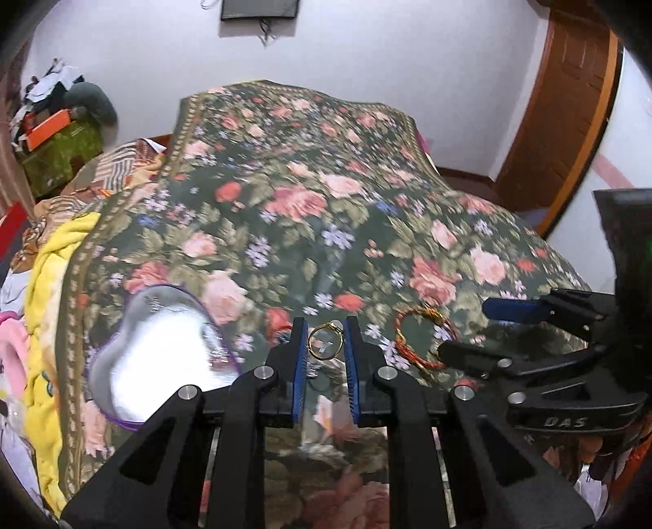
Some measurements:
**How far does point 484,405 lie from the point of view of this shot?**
Depth: 57 millimetres.

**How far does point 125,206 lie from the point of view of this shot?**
Depth: 237 millimetres.

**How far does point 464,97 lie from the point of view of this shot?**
Depth: 1344 millimetres.

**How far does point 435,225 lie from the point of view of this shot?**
Depth: 272 millimetres.

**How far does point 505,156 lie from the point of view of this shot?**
Depth: 1659 millimetres.

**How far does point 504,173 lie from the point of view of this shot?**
Depth: 1717 millimetres.

